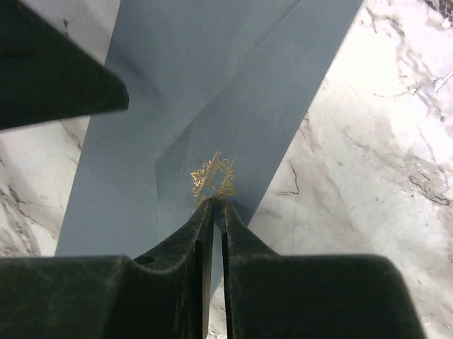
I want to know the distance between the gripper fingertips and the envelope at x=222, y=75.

0.068m

